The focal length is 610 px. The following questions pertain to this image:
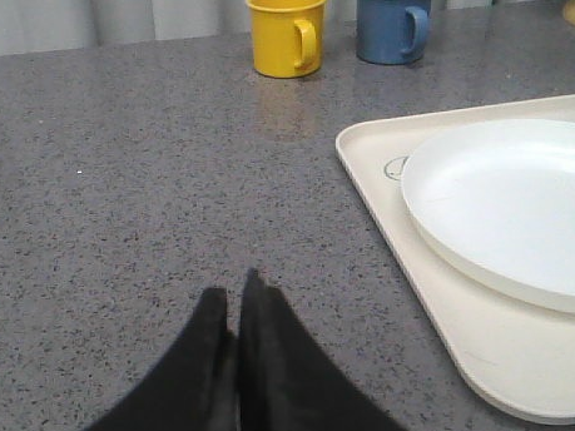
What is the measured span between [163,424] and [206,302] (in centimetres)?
4.2

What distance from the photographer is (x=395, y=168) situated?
1.437 ft

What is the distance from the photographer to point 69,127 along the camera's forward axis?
508 millimetres

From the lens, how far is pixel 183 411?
0.074 meters

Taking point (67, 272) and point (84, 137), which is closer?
point (67, 272)

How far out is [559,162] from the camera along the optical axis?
0.434 m

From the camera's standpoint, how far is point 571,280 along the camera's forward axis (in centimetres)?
33.9

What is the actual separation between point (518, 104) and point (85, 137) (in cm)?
34.8

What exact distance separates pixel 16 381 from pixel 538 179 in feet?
1.106

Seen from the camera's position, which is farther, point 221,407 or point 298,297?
point 298,297

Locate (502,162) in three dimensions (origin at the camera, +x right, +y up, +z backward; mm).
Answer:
(148, 37, -436)

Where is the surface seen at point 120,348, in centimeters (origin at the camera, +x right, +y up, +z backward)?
(-8.2, -6.6, -30.2)

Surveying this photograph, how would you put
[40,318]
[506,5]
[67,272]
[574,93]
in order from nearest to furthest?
[40,318]
[67,272]
[574,93]
[506,5]

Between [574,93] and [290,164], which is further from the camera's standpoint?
[574,93]

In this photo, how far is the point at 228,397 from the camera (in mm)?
92

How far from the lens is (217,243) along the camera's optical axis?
0.371 m

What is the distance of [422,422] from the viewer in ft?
0.882

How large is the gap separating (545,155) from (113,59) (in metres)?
0.432

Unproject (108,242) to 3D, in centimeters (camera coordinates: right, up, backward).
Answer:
(-11.0, -1.7, -37.4)

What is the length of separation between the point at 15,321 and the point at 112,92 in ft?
0.990

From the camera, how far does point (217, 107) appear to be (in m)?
0.534

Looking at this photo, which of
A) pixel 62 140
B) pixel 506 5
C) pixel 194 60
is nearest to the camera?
pixel 62 140

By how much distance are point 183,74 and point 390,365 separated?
40.0 centimetres
